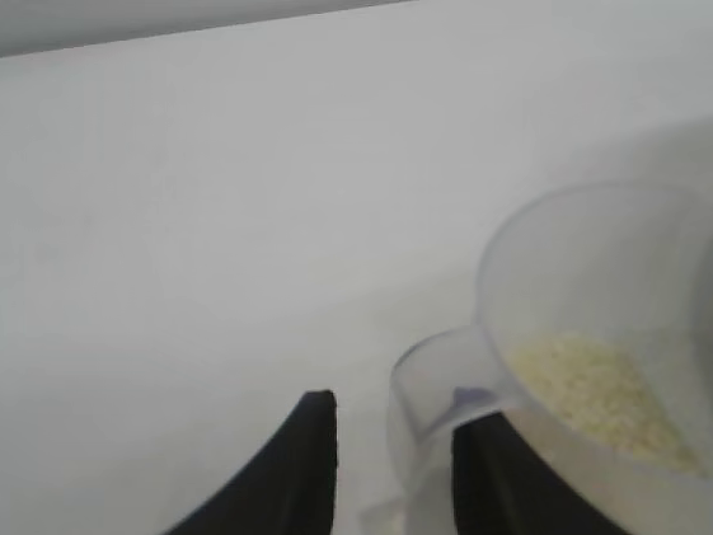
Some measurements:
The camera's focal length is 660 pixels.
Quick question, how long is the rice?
5.7 centimeters
